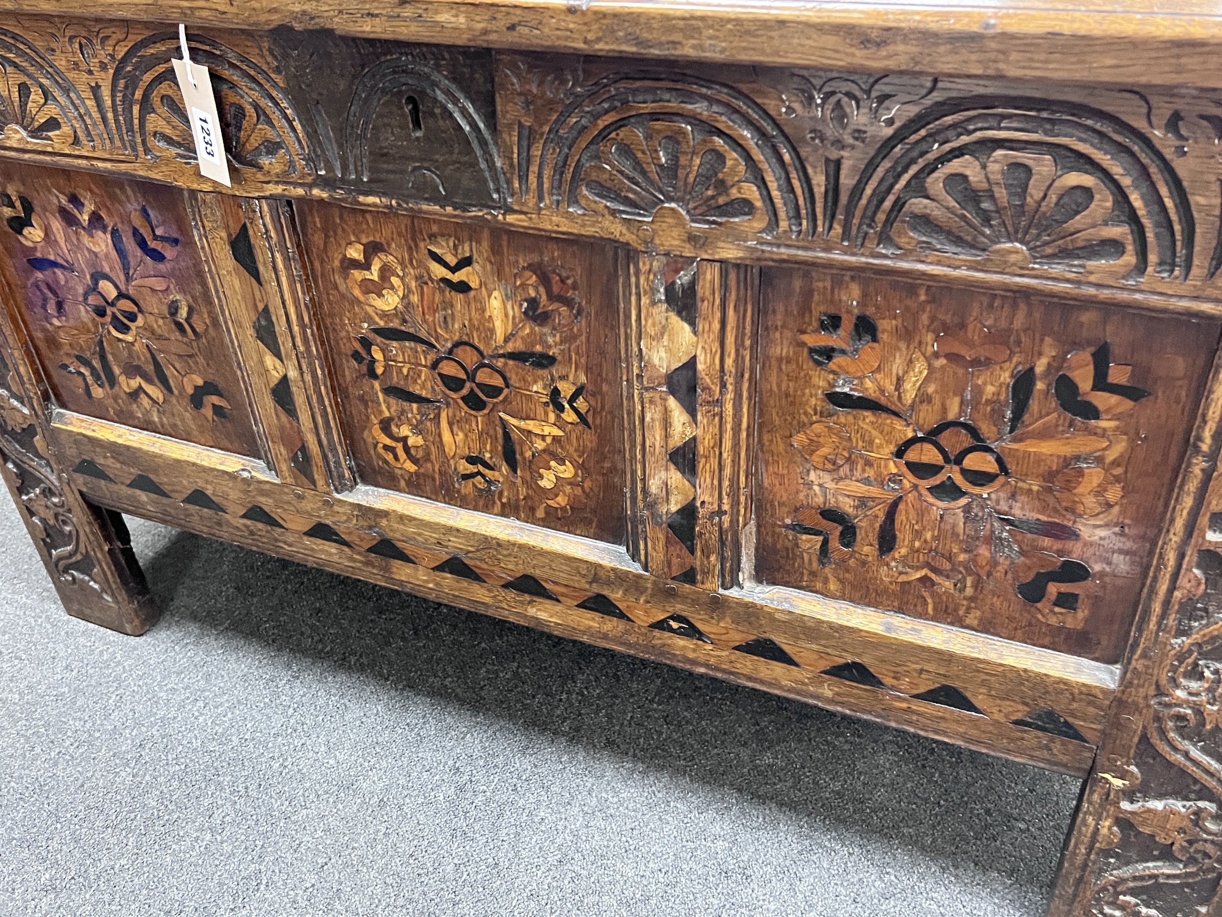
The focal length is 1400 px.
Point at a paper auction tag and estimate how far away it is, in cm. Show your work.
Position in the image: (202, 114)
Endpoints: (178, 26), (225, 186)
Apparent size = √((225 − 178)² + (186 − 26)²) = 167 px
True size ≈ 13.7 cm
Distance = focal length × true size ÷ apparent size = 1400 × 13.7 ÷ 167 = 114.9 cm
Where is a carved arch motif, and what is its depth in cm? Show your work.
Position in the image: (1023, 189)
Endpoints: (862, 175), (1189, 204)
Apparent size = √((1189 − 862)² + (204 − 175)²) = 328 px
True size ≈ 21.8 cm
Distance = focal length × true size ÷ apparent size = 1400 × 21.8 ÷ 328 = 93.0 cm
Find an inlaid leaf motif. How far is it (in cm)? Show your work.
Position in the image: (1062, 445)
Endpoints: (1002, 447), (1110, 444)
Apparent size = √((1110 − 1002)² + (447 − 444)²) = 108 px
True size ≈ 7.8 cm
Distance = focal length × true size ÷ apparent size = 1400 × 7.8 ÷ 108 = 101.1 cm
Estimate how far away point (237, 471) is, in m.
1.403
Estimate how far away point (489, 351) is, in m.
1.193
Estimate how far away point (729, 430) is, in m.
1.121
